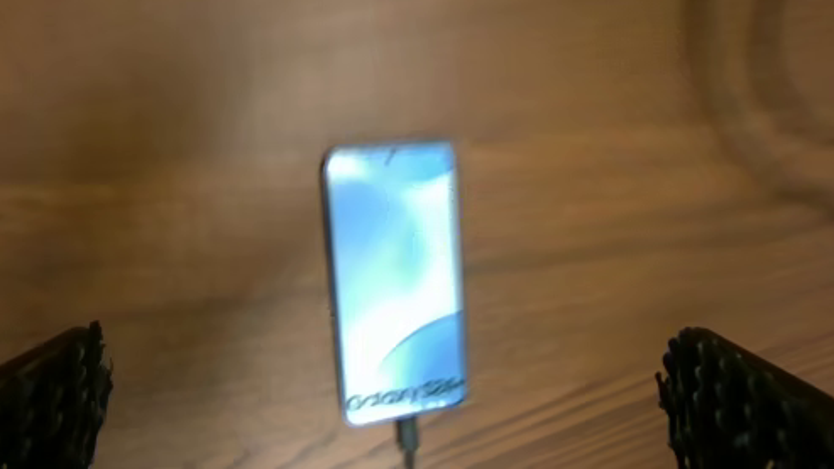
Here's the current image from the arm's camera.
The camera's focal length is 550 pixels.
Input: need width of the phone
Answer in cm. Digits only.
Output: 7.6
